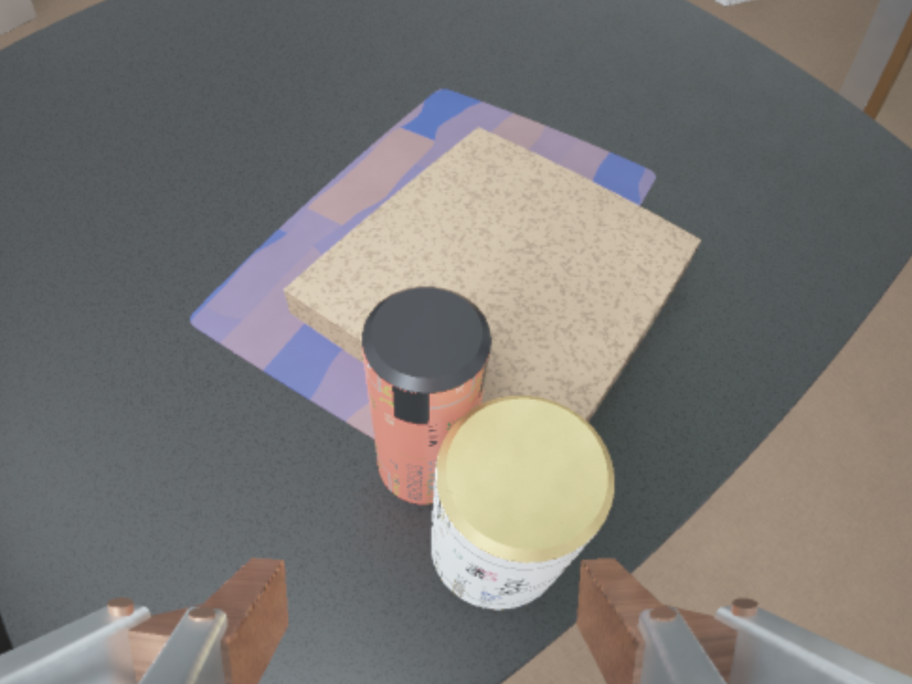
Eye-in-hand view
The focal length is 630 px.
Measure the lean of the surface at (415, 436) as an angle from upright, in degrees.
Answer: 0
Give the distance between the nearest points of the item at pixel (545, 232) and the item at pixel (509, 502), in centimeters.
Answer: 0.9
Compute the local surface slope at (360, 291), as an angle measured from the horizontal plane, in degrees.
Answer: 0
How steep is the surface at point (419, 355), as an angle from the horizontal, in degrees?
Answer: 0
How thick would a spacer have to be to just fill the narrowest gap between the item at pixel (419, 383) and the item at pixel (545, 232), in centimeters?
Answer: 0.5
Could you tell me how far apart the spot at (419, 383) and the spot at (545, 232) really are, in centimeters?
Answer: 23.2
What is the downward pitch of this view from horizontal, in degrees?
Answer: 55
